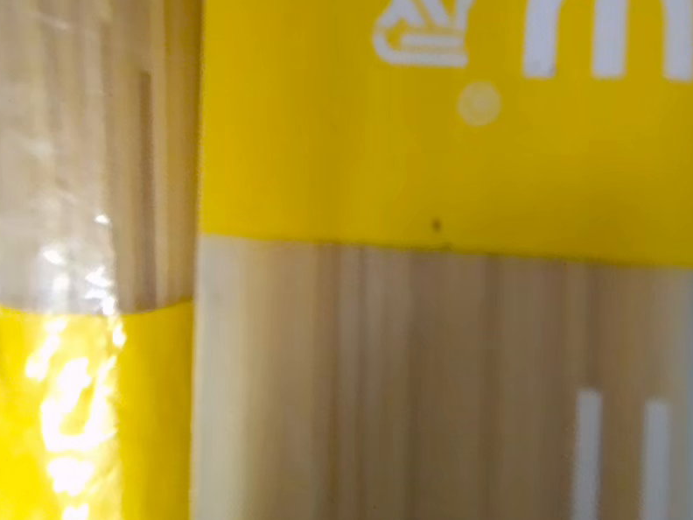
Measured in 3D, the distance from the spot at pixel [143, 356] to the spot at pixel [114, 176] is 2.9 centimeters.
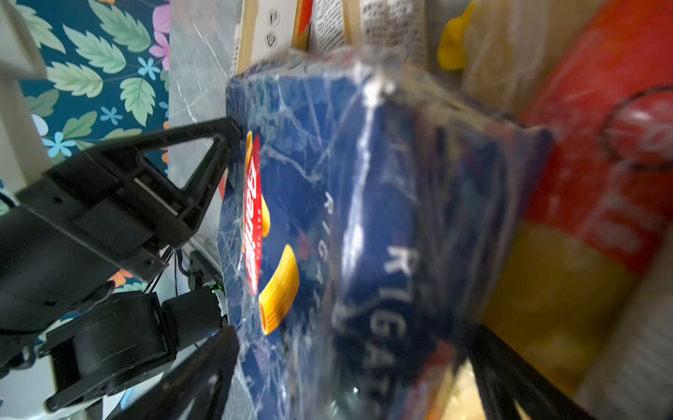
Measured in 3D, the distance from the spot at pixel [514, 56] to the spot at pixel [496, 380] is 11.6 centimeters.
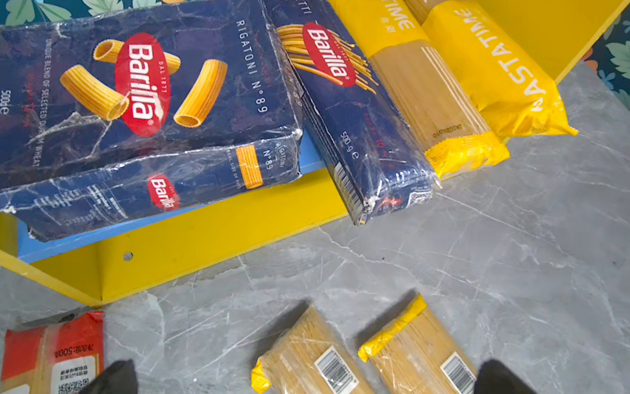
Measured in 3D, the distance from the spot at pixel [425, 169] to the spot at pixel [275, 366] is 21.4 centimeters.
